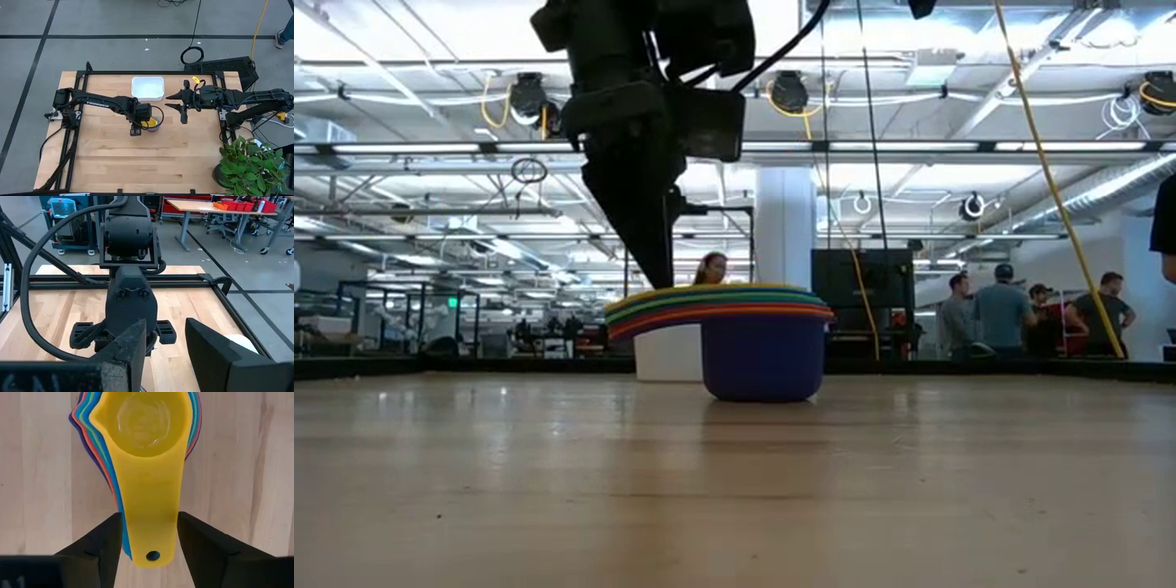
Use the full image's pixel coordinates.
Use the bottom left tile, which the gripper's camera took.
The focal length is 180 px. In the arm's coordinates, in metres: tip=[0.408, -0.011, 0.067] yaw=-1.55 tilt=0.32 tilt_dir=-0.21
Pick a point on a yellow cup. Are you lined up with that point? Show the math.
Yellow cup: at (145, 424)
Spot straight below the gripper: (151, 522)
Offset right in the picture ≈ -0.004 m
Offset up in the picture ≈ 0.058 m
Picture right, in the arm's axes = (cos(yaw), sin(yaw)) = (cos(-1.55), sin(-1.55)) = (0.021, -1.000)
Picture up, in the arm's axes = (-sin(yaw), cos(yaw)) = (1.000, 0.021)
Move = offset right · picture right + offset up · picture up = -0.004 · (0.021, -1.000) + 0.058 · (1.000, 0.021) = (0.058, 0.005) m
New position = tip + move = (0.408, -0.011) + (0.058, 0.005) = (0.466, -0.006) m
Distance to move = √(0.058² + 0.005²) = 0.058 m
Lined up (within 0.02 m)? 0.058 ≥ 0.02, so no
